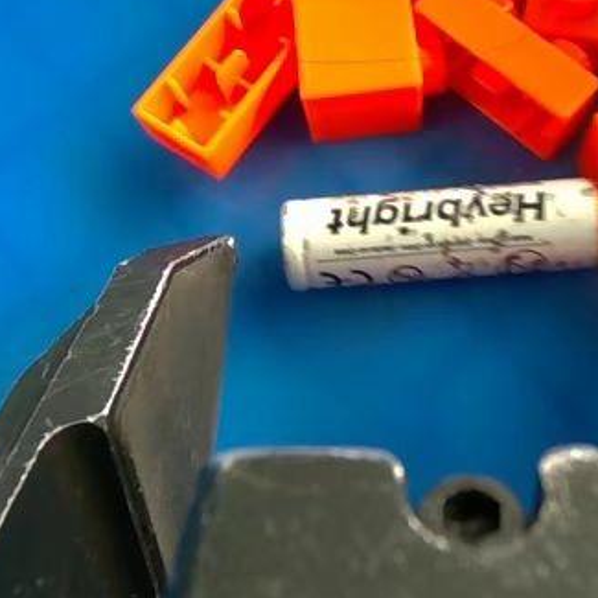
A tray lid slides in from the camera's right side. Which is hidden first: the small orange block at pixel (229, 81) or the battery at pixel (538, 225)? the battery
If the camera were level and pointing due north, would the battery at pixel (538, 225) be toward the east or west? east
